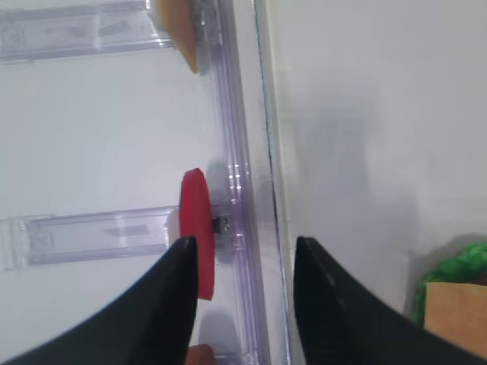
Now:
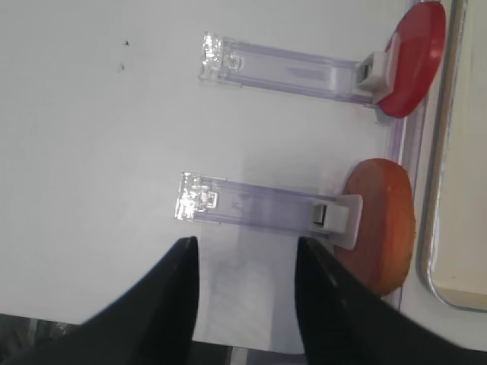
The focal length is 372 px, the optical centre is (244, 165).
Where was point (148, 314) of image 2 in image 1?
on the gripper
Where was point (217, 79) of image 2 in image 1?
[31, 264]
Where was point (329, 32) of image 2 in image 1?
[139, 180]
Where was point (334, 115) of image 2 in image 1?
hidden
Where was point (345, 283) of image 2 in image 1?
on the gripper
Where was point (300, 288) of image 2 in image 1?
on the gripper
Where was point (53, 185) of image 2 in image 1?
out of view
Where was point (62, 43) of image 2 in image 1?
out of view
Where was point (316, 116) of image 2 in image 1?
hidden
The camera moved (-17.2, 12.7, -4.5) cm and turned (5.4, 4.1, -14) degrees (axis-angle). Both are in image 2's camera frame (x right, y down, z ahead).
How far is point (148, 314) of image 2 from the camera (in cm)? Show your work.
In image 1: it moves with the camera, so can't triangulate
Estimated depth: about 7.3 cm
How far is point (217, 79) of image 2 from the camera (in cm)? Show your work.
In image 1: (31, 264)
Lens distortion: small
Corrected for the turn = (31, 264) rotated by (-5.4, -4.1, 14) degrees = (-35, 245)
Shift in x = -35 - 217 = -252 px
Pixels from centre = -35 - 244 = -279 px
Depth = (focal length * move right - pixels from centre * move ahead) / shift = (372 * (-17.2) - (-279) * (-4.5)) / (-252) = (-6398.4 - 1255.5) / (-252) = -7653.9 / (-252) = 30.4 cm
